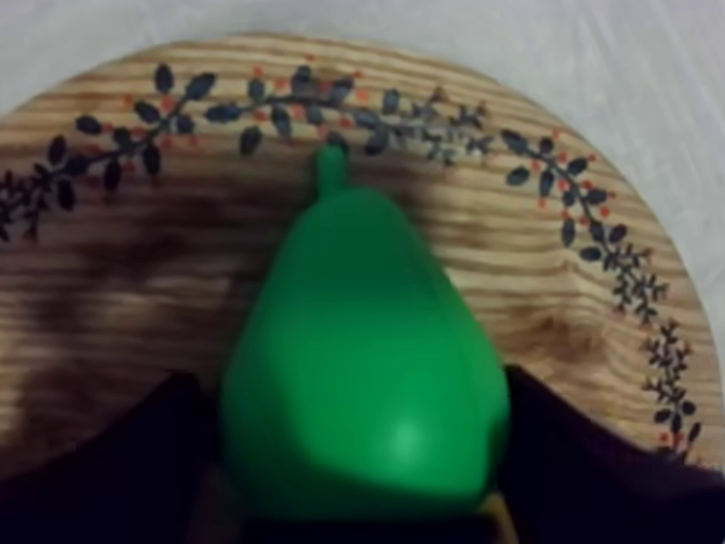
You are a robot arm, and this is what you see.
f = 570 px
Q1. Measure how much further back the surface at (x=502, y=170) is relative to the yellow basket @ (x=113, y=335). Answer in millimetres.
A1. Can't see any yellow basket.

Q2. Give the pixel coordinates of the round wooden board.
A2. (x=60, y=290)

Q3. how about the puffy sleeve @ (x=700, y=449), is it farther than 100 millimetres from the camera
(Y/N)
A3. Not visible.

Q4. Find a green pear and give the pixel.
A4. (x=363, y=379)

